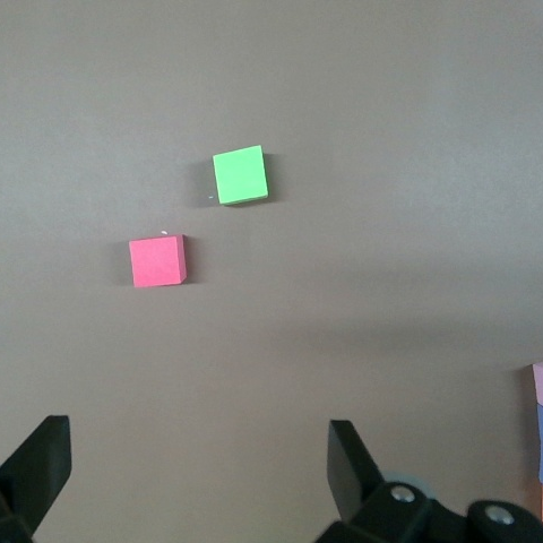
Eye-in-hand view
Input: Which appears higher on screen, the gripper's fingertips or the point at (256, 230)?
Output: the point at (256, 230)
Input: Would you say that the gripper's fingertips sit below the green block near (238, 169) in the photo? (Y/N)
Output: Y
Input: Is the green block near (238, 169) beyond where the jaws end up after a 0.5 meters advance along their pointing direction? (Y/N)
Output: N
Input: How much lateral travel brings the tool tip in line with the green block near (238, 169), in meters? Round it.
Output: right by 0.02 meters
